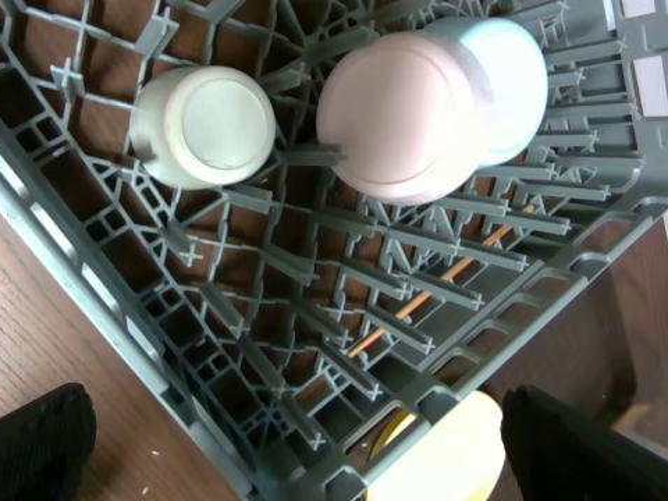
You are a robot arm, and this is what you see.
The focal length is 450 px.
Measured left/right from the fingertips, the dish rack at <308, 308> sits 1.2 centimeters to the right.
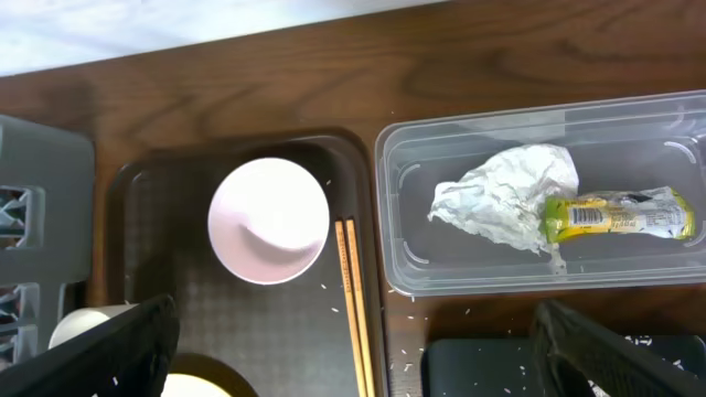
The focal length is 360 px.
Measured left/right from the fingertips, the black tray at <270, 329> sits 8.4 centimeters to the left.
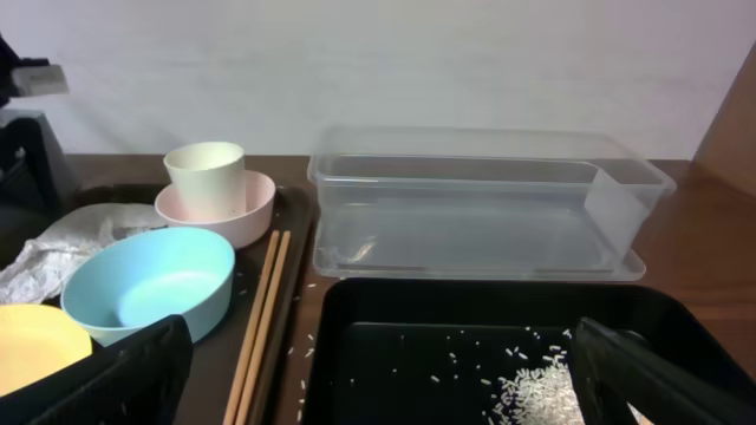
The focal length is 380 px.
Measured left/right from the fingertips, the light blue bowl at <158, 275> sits 19.5 centimeters to the left.
